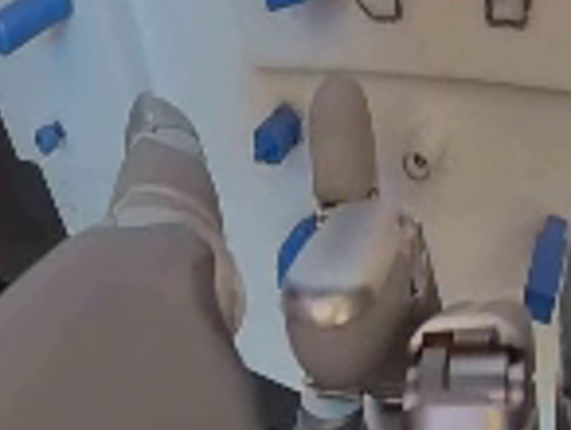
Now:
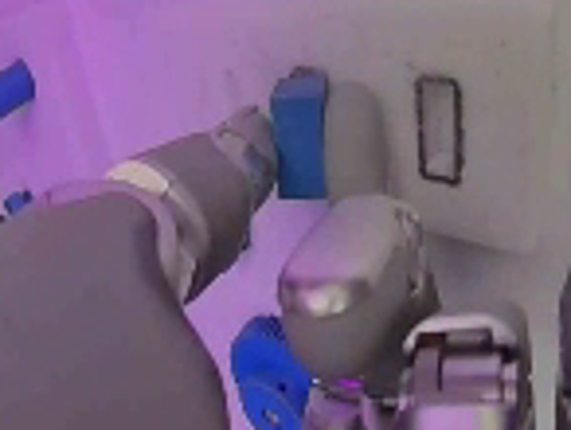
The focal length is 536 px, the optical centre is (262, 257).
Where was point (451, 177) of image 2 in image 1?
[517, 20]
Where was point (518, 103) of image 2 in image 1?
out of view
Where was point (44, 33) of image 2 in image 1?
out of view
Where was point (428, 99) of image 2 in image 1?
out of view
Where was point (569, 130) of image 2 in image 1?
out of view
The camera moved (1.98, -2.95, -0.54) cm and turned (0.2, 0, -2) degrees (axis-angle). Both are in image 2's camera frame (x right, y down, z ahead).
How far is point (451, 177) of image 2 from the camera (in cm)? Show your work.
Same point in image 1: (517, 20)
Lens distortion: too large to triangulate
Estimated depth ≈ 12.8 cm
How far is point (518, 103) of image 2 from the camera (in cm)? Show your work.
Same point in image 1: out of view, so can't triangulate
Estimated depth ≈ 11.0 cm
